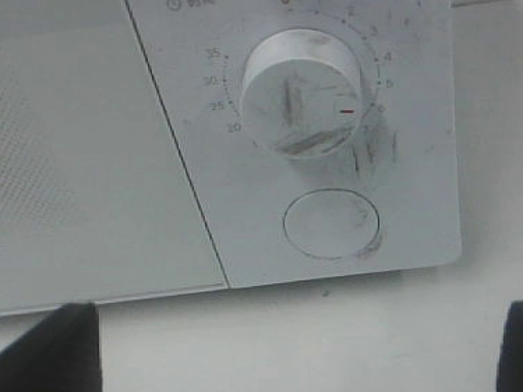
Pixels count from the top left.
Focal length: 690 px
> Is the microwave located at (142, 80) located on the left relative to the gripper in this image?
Yes
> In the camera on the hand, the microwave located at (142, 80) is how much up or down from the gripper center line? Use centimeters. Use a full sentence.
According to the wrist camera, the microwave located at (142, 80) sits relative to the claw's center line at 2.1 cm up.
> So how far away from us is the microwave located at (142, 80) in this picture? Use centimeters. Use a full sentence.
The microwave located at (142, 80) appears at a camera distance of 22.1 cm.
